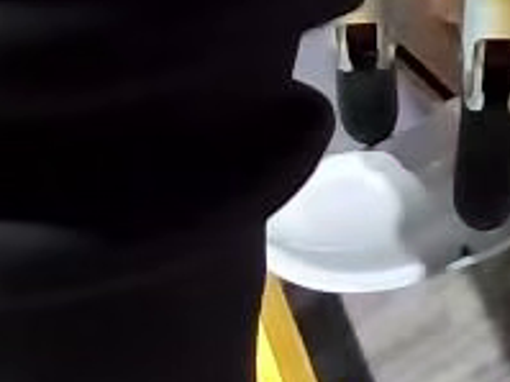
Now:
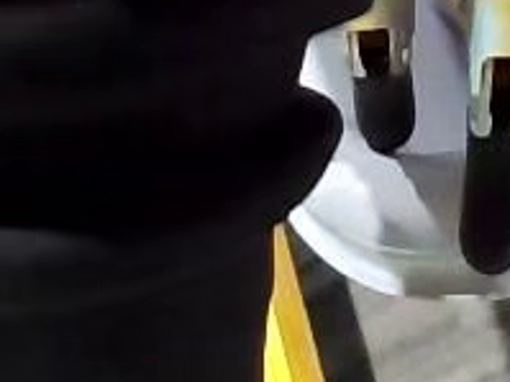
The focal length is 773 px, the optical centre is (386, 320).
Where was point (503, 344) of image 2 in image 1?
[495, 335]
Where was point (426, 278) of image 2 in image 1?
moved
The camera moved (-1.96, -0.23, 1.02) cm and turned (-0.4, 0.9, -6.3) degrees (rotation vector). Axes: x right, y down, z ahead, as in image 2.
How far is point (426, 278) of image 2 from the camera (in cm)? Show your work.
In image 1: it moved, so can't triangulate
Depth ≈ 16.5 cm
